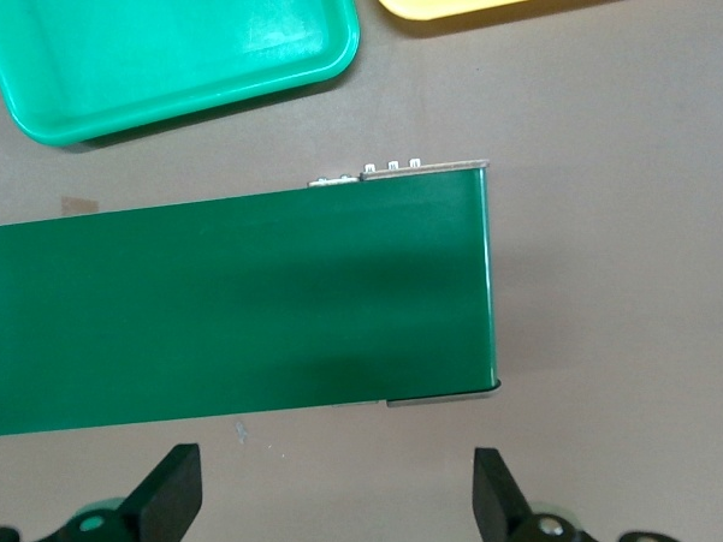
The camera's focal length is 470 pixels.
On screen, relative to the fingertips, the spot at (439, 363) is higher.
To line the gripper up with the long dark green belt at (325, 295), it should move 1.9 cm to the left and 4.0 cm up.
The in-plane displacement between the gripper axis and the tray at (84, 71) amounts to 19.9 cm to the left and 20.0 cm up.
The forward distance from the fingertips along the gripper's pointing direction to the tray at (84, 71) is 20.3 cm.
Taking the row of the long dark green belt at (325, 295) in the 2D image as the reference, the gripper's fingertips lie below it.
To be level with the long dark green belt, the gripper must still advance 14.9 cm.
